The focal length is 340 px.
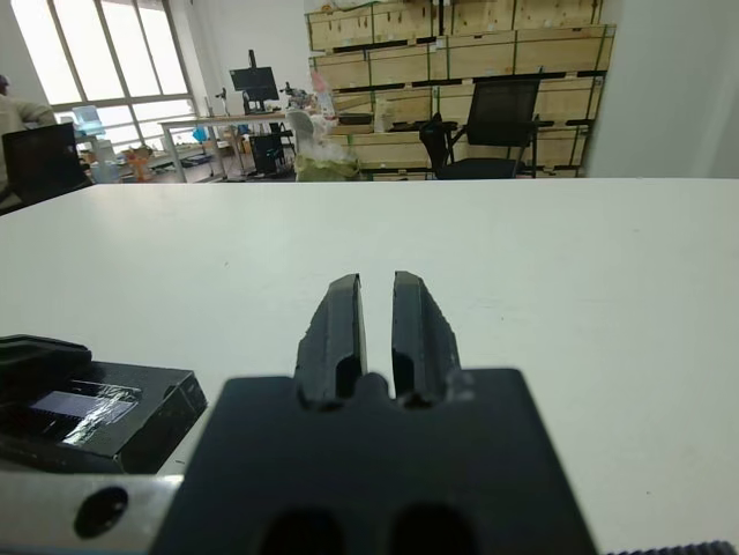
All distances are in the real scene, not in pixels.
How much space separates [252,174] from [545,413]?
15.831 ft

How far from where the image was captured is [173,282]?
0.34 metres

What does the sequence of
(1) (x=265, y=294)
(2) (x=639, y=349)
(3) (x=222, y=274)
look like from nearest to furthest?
(2) (x=639, y=349), (1) (x=265, y=294), (3) (x=222, y=274)

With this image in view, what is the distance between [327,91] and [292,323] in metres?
3.46

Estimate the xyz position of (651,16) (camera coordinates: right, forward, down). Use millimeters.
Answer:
(1556, 1886, -1610)

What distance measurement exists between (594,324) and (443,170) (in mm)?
2249

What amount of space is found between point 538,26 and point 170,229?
10.164 ft

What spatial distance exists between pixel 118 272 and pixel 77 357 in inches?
8.61

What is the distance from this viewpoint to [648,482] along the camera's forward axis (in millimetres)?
147

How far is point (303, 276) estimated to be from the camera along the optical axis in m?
0.34

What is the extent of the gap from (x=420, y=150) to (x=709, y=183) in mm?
2435

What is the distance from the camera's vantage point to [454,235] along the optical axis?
1.302ft

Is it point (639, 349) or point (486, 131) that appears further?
point (486, 131)

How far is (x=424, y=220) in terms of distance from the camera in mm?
449

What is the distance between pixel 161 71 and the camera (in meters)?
4.33

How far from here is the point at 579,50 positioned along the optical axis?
2285mm

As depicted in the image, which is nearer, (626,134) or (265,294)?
(265,294)

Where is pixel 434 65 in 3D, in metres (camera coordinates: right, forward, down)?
(0.409, 2.621, -1.773)

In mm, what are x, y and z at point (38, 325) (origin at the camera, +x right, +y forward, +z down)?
(-300, 293, 25)

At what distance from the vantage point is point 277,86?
12.772 feet

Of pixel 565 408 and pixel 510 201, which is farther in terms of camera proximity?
pixel 510 201

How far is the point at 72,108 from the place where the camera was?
3.47 meters

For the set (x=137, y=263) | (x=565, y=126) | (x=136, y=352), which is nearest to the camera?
(x=136, y=352)
